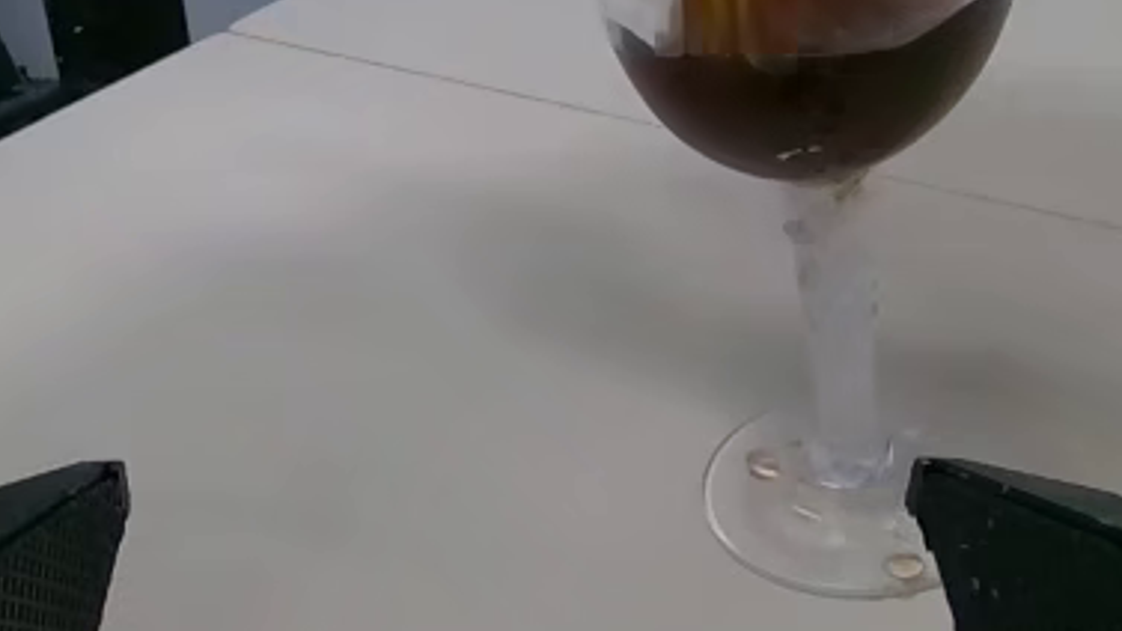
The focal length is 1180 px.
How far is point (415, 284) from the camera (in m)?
0.392
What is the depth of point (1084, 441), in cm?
25.4
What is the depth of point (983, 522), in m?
0.092
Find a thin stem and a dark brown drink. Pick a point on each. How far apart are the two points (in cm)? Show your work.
Thin stem: at (849, 447), depth ~ 25.3 cm
Dark brown drink: at (810, 117), depth ~ 18.5 cm
Gap across the image ~ 6.4 cm
Depth gap = 25.3 - 18.5 = 6.8 cm
Total distance = sqrt(gap across the image**2 + depth gap**2) = sqrt(6.4**2 + 6.8**2) = 9.3 cm
